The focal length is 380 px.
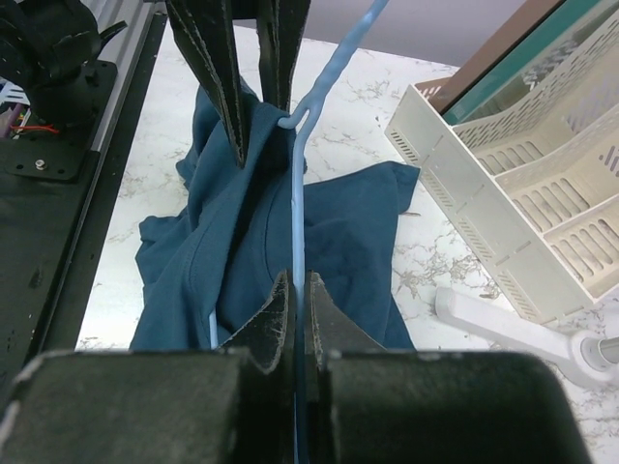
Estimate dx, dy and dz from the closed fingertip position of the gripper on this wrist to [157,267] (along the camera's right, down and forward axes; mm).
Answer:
(-143, 12, 214)

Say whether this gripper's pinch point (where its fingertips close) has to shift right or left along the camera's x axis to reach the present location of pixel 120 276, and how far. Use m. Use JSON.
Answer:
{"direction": "left", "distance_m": 0.184}

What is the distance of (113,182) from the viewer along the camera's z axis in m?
0.429

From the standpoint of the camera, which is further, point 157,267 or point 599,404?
point 599,404

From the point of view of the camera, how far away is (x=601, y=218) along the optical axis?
558 mm

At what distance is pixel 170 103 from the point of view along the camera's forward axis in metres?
0.503

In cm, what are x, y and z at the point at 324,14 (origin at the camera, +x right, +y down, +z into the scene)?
(3.0, -38.6, 66.3)

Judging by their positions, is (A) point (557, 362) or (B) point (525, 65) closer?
(B) point (525, 65)

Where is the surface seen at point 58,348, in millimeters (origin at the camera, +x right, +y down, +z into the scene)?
(-222, 103, 334)

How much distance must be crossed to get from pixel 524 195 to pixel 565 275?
7.85 inches

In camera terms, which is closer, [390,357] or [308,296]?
[390,357]

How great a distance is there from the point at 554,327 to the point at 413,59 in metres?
0.494

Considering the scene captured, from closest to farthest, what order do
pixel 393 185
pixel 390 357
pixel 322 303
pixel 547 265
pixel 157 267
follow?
pixel 390 357 < pixel 322 303 < pixel 157 267 < pixel 547 265 < pixel 393 185

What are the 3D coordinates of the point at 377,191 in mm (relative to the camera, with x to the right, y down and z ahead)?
(88, -51, 476)

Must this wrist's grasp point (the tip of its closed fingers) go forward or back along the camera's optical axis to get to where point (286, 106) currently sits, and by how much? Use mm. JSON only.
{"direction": "forward", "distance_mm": 25}

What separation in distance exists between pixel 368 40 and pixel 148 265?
1.937 ft

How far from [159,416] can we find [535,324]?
19.04 inches

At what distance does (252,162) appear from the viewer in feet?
0.557

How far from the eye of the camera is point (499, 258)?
1.473 ft

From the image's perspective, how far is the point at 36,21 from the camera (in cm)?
32.9

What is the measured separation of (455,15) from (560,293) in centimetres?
52.9

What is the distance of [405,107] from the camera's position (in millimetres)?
504

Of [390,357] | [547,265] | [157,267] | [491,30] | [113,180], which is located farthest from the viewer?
[491,30]

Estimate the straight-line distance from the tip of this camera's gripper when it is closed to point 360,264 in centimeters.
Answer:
26.7

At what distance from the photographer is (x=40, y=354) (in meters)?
0.330

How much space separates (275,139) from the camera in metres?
0.171

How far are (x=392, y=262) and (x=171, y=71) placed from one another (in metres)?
0.405
